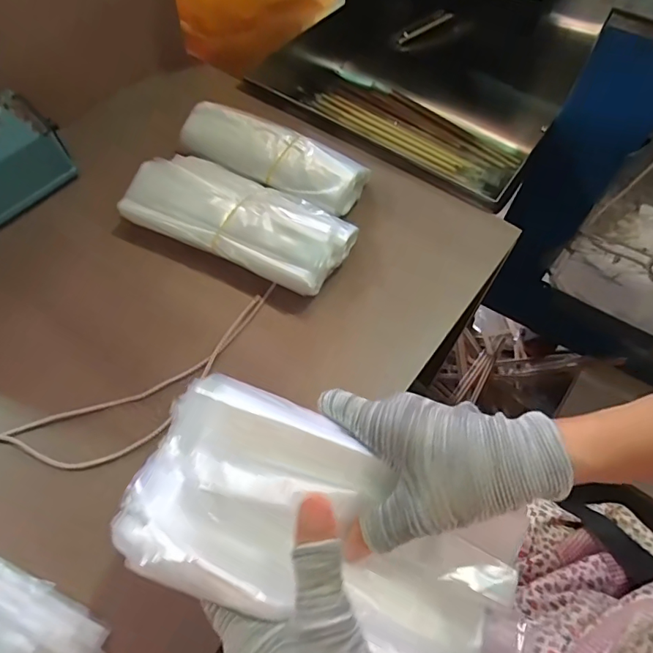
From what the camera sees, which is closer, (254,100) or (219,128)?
(219,128)

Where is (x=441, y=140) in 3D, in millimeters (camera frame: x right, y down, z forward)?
(171, -276, 702)

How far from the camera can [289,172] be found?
49.2cm

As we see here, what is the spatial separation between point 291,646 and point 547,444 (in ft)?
0.510

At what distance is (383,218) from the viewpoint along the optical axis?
503 millimetres

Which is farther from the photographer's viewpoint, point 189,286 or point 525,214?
point 525,214

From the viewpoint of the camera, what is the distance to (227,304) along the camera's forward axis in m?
0.445

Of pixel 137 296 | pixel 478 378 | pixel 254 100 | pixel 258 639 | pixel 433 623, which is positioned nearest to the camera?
pixel 258 639

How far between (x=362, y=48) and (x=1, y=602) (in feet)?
2.579

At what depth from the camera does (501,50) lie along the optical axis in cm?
66.3

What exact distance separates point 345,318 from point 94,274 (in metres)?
0.246

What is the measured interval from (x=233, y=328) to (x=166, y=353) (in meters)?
0.063

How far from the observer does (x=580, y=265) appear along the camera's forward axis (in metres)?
0.699

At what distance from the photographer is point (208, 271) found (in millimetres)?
463

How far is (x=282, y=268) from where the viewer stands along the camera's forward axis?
0.430m

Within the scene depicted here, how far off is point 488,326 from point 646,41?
0.625 m

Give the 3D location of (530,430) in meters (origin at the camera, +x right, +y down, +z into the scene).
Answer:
(0.108, 0.055, 0.249)

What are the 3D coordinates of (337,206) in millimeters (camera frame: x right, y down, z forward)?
(11, -123, 485)

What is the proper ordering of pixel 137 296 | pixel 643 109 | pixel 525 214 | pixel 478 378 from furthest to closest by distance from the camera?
pixel 478 378 > pixel 525 214 > pixel 643 109 > pixel 137 296

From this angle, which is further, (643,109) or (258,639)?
(643,109)

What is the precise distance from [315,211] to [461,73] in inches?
18.01

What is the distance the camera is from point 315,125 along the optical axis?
57.8cm

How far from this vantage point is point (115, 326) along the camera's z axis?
0.434 m
